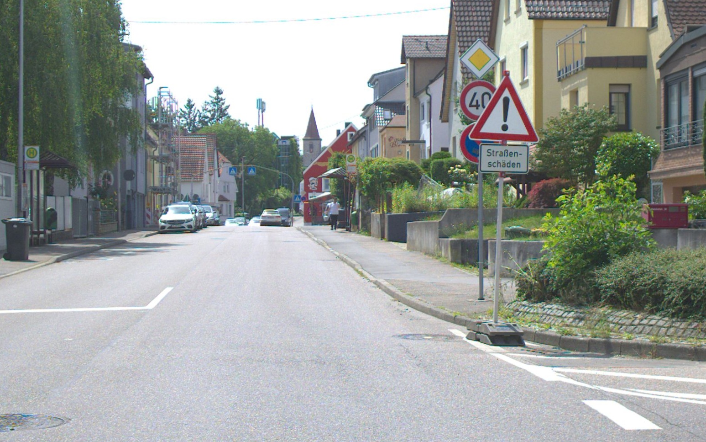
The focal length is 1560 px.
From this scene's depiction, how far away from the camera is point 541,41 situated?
5857cm

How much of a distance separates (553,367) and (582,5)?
146ft

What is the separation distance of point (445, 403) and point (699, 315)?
5.67 meters

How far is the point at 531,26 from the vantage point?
60542 mm

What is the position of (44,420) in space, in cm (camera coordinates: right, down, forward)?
(-214, 137, 1085)

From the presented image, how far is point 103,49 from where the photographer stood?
2064 inches

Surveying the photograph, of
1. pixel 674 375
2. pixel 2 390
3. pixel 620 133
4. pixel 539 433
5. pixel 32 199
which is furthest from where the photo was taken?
pixel 32 199

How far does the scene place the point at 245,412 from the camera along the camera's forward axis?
436 inches

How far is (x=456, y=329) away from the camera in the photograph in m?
18.6

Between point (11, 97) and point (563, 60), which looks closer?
point (11, 97)

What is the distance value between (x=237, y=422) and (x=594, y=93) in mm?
36801

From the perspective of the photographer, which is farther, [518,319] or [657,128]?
[657,128]

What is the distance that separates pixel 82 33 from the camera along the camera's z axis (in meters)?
49.3

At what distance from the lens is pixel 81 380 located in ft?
42.5

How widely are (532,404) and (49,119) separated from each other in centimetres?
4123

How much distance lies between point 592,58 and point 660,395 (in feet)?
123

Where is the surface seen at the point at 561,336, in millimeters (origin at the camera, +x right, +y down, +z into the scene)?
(2312, 1270, 17351)

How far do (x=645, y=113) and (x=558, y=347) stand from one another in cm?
2925

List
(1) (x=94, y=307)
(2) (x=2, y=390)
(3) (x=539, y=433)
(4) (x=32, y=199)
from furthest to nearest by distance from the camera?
(4) (x=32, y=199) > (1) (x=94, y=307) > (2) (x=2, y=390) > (3) (x=539, y=433)

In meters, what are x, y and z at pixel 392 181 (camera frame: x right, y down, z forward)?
(1.75, -1.72, 68.99)

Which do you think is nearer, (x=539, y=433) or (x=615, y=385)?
(x=539, y=433)

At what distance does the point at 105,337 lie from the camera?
685 inches

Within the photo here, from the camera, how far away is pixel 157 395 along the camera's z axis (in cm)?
1189
